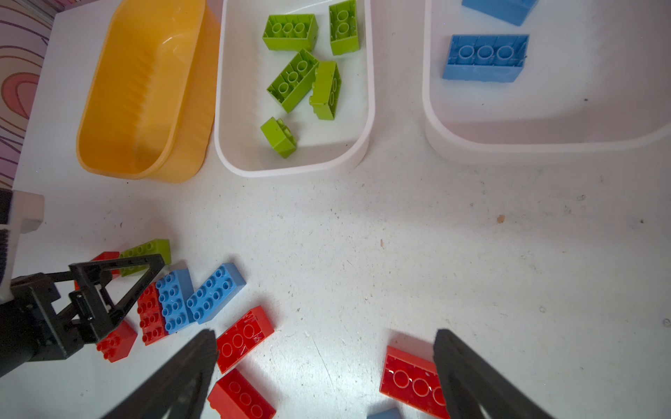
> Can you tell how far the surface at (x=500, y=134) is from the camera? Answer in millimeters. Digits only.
227
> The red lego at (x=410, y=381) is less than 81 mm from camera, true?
No.
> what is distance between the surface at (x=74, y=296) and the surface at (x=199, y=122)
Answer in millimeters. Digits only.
206
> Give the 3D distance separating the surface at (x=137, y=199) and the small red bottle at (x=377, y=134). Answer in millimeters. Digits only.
Small red bottle not found.
